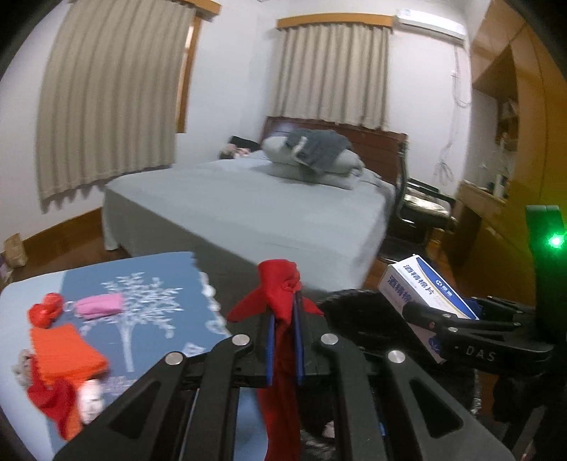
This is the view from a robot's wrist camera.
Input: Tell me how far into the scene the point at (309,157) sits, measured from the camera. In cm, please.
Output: About 134.7cm.
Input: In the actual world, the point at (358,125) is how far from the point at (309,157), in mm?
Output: It comes to 1215mm.
